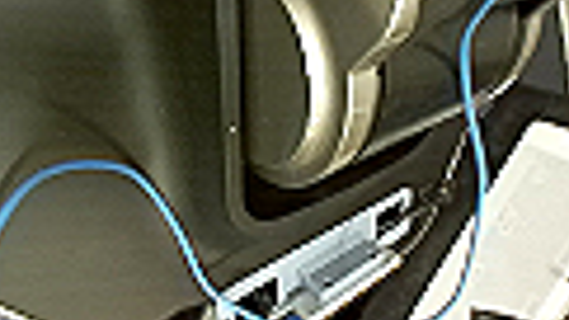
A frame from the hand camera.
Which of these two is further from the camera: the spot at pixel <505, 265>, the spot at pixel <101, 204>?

The spot at pixel <505, 265>

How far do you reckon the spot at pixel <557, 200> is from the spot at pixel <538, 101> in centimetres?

Approx. 21.1 centimeters

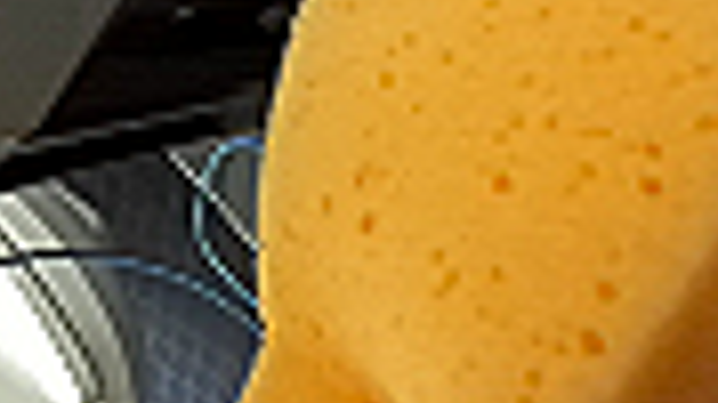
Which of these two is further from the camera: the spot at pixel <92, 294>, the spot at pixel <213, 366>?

The spot at pixel <213, 366>

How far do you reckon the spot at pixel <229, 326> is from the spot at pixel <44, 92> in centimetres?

Approx. 91.0 centimeters

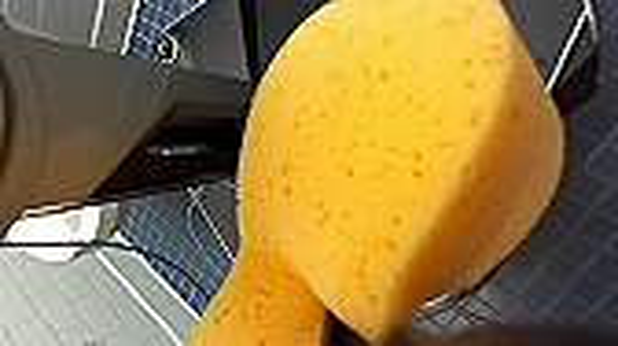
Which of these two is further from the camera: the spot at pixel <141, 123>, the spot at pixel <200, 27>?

The spot at pixel <200, 27>

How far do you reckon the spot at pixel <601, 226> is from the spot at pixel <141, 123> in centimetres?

Approx. 73.4 centimeters

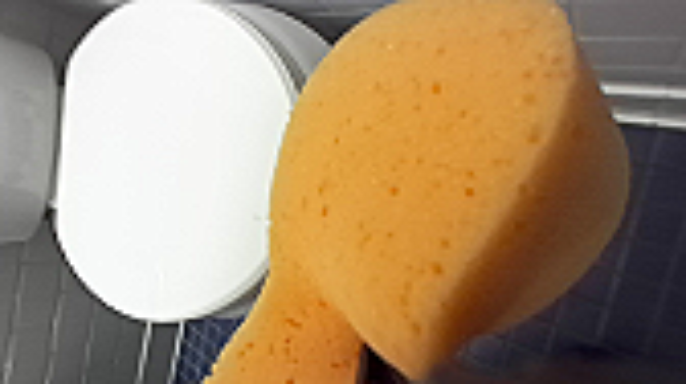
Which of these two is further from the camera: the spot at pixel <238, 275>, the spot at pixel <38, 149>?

The spot at pixel <38, 149>

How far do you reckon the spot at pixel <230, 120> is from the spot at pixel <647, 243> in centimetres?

Approx. 56.8 centimeters

